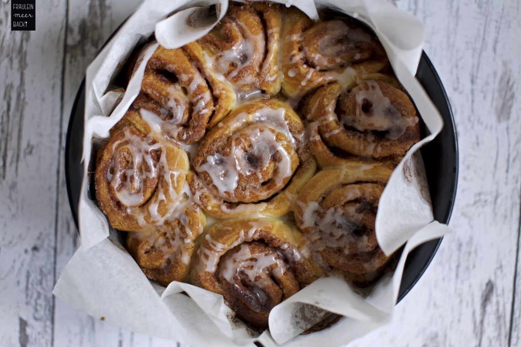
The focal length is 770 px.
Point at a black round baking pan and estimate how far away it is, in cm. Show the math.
Location: (431, 155)
Endpoints: (65, 152), (456, 174)
Span in pixels = √((456 − 65)² + (174 − 152)²) = 392 px
Real span ≈ 28.0 cm
Depth = focal length × real span / span in pixels = 770 × 28.0 / 392 = 55.0 cm
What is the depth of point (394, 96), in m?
0.55
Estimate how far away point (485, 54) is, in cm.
63.9
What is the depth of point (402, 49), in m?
0.53
